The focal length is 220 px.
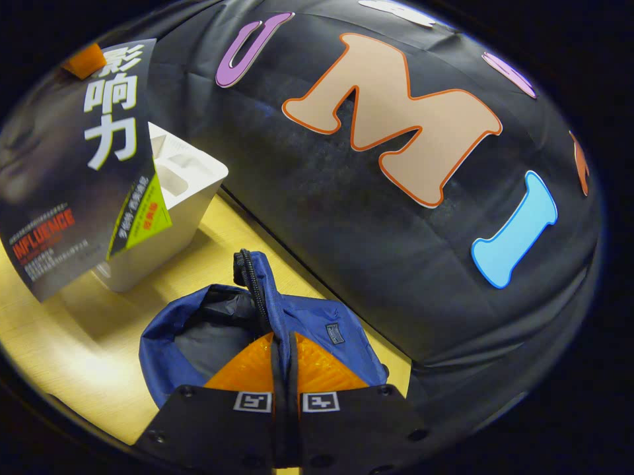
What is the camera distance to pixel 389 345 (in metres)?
0.542

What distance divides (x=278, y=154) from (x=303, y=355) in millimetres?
441

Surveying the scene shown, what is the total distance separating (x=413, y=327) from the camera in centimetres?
48.4

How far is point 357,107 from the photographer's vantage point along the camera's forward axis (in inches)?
12.47

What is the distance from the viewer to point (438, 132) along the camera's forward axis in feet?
0.952

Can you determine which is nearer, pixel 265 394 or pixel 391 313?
pixel 265 394

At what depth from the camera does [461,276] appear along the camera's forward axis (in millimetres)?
385

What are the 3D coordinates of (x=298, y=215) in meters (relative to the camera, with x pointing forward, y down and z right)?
(0.481, -0.058, -0.041)

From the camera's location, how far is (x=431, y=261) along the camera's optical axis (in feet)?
1.330

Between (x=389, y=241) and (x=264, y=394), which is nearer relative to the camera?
(x=264, y=394)

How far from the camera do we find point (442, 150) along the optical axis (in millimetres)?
305

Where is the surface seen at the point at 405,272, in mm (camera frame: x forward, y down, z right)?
(438, 85, 199)

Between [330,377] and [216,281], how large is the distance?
347mm

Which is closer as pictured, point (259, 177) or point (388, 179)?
point (388, 179)

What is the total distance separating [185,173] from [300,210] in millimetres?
265

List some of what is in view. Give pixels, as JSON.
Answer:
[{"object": "schoolbag", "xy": [260, 330]}]

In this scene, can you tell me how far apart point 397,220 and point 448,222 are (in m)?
0.109

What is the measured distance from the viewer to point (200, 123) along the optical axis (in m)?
0.425
